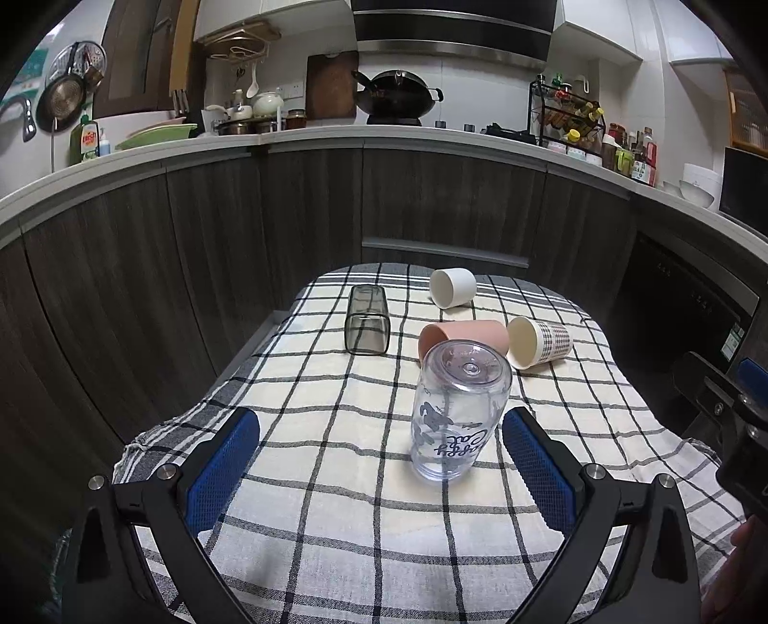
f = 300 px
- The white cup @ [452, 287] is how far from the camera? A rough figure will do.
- The depth is 46 centimeters.
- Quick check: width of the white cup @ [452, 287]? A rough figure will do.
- It measures about 8 centimeters.
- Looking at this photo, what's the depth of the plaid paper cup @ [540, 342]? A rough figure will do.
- About 34 centimeters from the camera.
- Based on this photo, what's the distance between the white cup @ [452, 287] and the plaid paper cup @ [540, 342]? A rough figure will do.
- Somewhere around 17 centimeters.
